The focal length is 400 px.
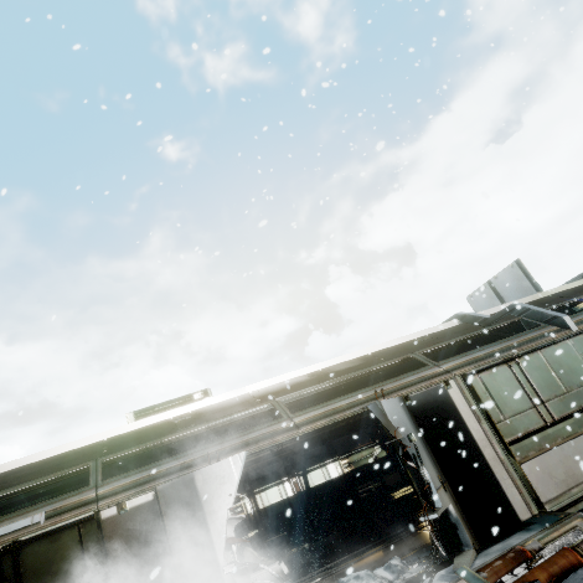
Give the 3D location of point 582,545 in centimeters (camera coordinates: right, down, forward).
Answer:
(381, 339, 543)

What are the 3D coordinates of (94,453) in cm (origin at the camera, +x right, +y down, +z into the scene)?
(-421, 349, 785)

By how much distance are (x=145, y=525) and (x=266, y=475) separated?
358 inches

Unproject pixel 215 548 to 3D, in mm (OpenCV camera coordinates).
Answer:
(-1085, 3665, 5262)

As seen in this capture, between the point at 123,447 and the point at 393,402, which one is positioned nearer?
the point at 393,402

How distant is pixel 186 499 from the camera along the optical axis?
5535 mm

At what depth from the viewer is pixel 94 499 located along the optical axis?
580 cm

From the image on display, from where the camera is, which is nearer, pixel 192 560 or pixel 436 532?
pixel 192 560

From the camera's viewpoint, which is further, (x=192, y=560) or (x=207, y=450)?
(x=207, y=450)

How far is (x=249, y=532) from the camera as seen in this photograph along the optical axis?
1292cm

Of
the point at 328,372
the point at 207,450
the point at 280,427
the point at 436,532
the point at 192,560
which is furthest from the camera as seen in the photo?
the point at 328,372

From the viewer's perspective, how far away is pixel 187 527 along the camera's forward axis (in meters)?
5.38

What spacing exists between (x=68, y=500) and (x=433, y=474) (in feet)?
19.8

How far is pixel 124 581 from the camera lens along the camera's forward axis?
5.23m

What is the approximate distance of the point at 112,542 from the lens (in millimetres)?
5419

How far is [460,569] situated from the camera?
569 centimetres

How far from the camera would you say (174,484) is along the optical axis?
5.63 metres

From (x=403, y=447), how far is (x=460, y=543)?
1827 millimetres

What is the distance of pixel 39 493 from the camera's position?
9.35 meters

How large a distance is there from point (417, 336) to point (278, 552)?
8026 mm

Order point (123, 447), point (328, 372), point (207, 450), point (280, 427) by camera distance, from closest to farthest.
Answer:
1. point (207, 450)
2. point (280, 427)
3. point (123, 447)
4. point (328, 372)

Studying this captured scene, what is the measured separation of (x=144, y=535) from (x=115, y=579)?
2.19ft

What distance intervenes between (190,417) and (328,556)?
21.1ft
